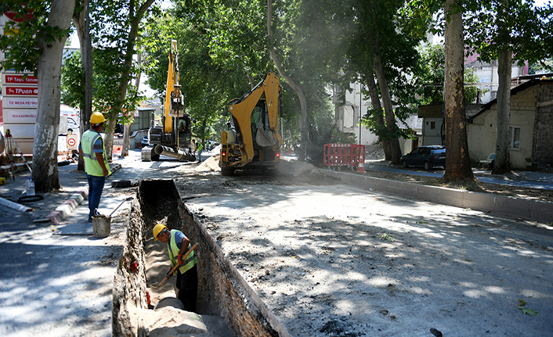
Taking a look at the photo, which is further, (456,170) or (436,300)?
(456,170)

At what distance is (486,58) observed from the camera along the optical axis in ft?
59.9

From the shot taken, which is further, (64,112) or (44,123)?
(64,112)

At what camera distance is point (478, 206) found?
9852 mm

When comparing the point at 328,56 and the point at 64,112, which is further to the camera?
the point at 64,112

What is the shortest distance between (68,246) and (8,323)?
2370mm

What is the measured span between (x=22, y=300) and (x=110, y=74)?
49.6ft

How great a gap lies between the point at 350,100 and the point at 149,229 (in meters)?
39.7

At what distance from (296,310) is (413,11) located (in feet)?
47.7

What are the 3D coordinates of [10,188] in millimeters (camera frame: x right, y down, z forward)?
(-6823, 523, 10523)

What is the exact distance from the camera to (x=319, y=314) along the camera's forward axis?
3670 mm

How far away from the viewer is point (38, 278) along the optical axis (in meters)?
4.39

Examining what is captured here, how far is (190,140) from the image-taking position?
2325cm

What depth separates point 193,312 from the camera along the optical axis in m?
6.38

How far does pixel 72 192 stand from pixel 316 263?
24.6ft

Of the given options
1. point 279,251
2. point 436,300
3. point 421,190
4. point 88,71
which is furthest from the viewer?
point 88,71

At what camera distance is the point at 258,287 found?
14.5 ft

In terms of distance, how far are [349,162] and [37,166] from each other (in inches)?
455

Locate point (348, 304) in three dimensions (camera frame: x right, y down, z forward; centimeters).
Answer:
(68, 129, 387)

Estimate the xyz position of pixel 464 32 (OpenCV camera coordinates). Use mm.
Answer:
(8102, -5862, 17641)

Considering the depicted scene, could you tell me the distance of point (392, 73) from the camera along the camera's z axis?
77.2 feet

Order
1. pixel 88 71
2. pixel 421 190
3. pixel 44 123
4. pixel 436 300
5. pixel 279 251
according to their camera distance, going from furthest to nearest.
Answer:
pixel 88 71 → pixel 421 190 → pixel 44 123 → pixel 279 251 → pixel 436 300

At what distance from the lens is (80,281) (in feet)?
14.3
